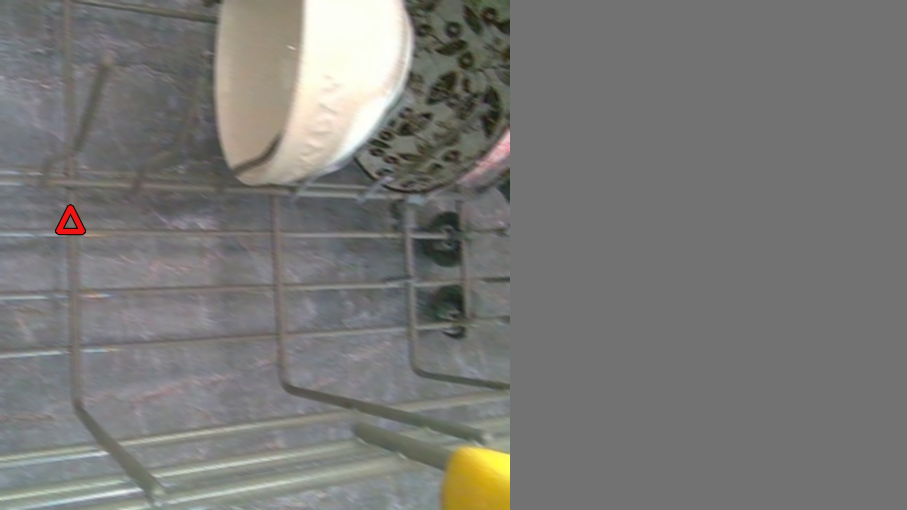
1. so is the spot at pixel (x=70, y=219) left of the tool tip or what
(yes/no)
Yes.
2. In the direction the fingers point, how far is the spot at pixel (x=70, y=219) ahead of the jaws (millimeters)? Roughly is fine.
201 mm.
